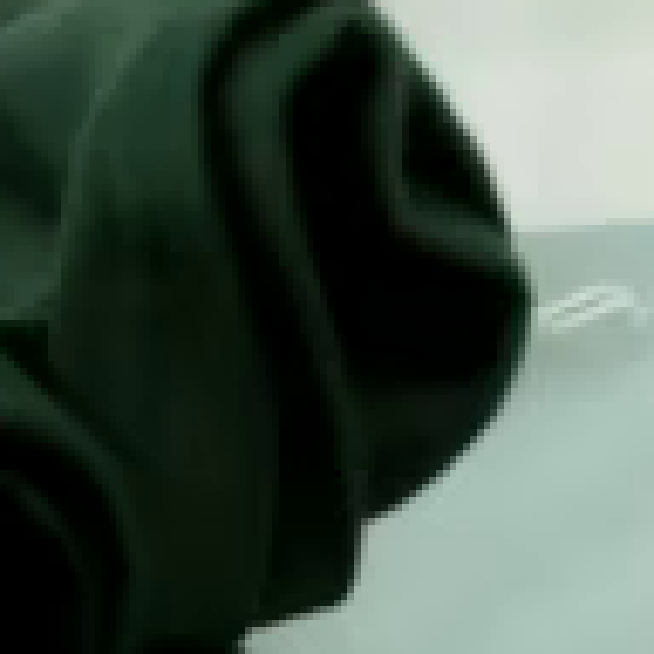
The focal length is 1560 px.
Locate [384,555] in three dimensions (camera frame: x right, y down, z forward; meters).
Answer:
(0.014, 0.056, 0.391)

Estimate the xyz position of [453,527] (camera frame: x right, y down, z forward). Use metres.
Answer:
(0.030, 0.048, 0.383)

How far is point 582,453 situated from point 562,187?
61mm

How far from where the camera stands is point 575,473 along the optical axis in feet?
1.215

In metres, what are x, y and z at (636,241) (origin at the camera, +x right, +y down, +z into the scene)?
(0.067, -0.019, 0.361)

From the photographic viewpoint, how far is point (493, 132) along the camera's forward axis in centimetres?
37.4

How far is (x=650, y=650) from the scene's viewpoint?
36.6 cm

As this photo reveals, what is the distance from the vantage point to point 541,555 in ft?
1.230

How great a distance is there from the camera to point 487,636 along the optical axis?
38.1 centimetres

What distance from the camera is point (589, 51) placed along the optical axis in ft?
1.197

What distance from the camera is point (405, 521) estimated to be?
0.389 metres

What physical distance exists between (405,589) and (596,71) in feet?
0.427

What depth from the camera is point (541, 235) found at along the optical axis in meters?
0.369

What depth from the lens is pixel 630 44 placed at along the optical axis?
36.1cm
